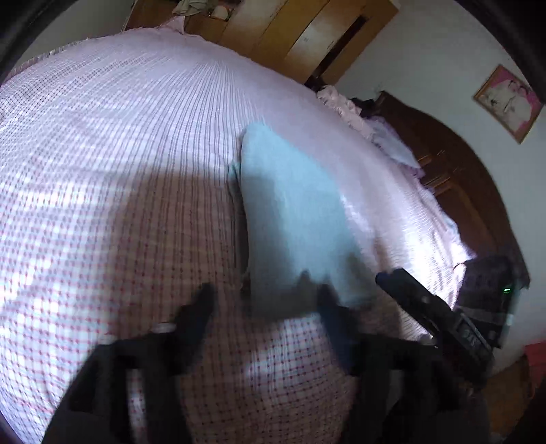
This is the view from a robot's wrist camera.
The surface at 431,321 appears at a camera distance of 6.3 inches.
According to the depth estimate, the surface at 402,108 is 51.2 inches from the camera.
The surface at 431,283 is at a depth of 15.4 inches.
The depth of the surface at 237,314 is 5.7 inches.
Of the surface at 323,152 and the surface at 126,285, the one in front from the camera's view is the surface at 126,285.
